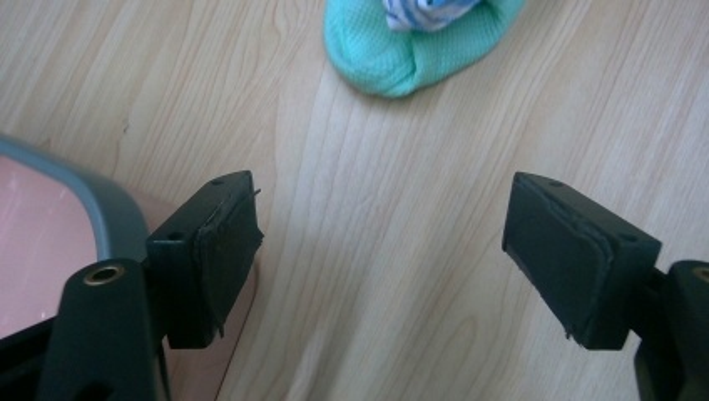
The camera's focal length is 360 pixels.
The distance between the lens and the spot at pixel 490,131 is 160 millimeters.
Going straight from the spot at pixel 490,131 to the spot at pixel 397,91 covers 45 millimeters.
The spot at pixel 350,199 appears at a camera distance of 174 millimeters.
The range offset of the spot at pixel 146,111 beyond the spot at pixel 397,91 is 61 millimeters.
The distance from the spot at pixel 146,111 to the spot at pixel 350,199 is 149 millimeters.
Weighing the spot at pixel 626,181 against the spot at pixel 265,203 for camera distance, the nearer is the spot at pixel 626,181.
